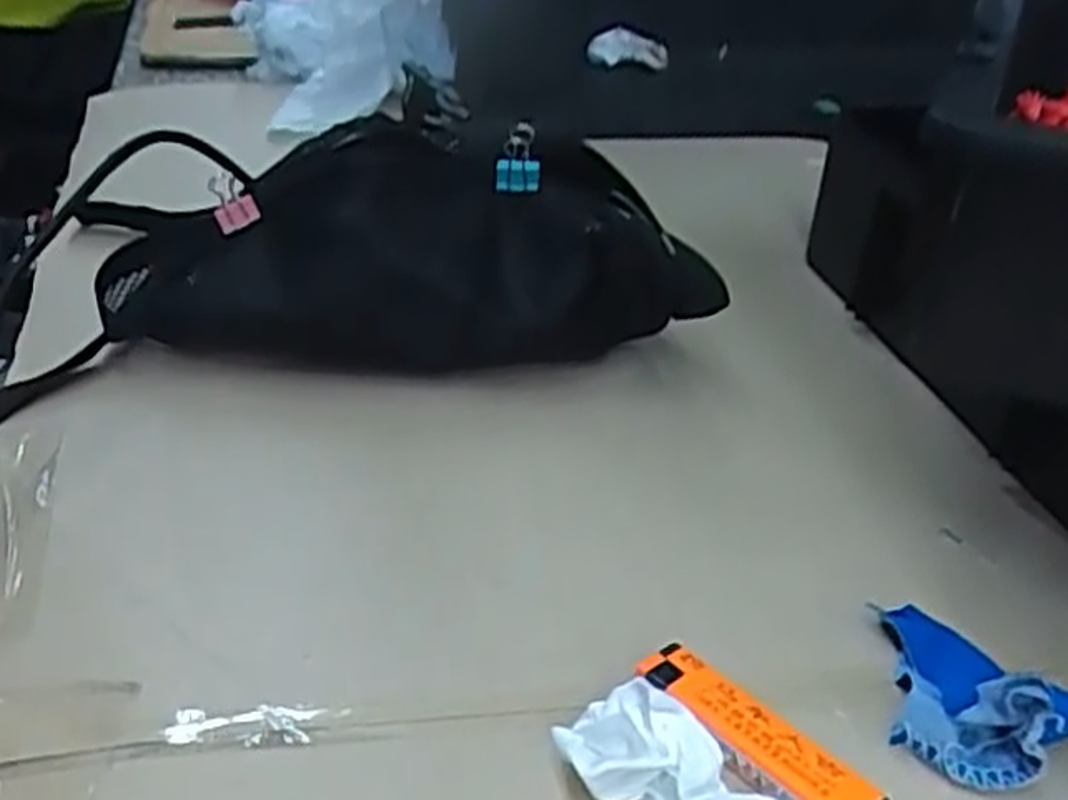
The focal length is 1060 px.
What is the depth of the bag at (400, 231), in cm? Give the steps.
Opposite edges: (93, 286), (724, 282)
True size ≈ 30.7 cm
Size in the image = sqrt((724 - 93)^2 + (286 - 282)^2) = 631 px
Distance = focal length * true size / size in the image = 1060 * 30.7 / 631 = 51.6 cm
